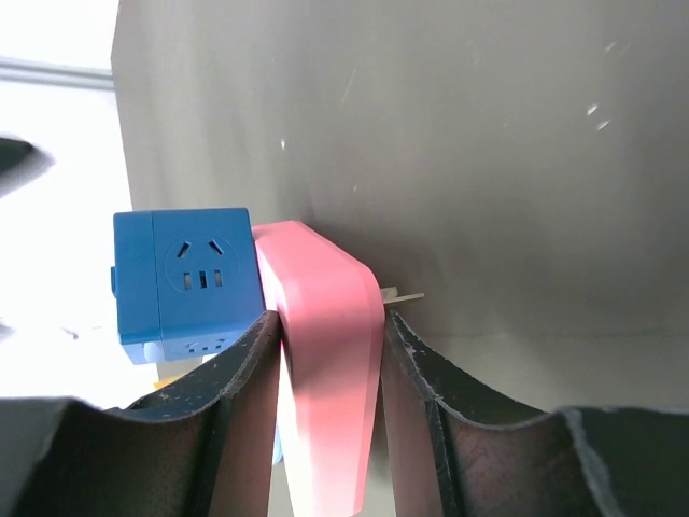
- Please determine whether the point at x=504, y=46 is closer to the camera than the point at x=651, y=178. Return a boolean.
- false
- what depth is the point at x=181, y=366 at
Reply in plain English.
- I'd say 56.4 cm.
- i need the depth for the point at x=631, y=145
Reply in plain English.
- Maybe 10.6 cm.
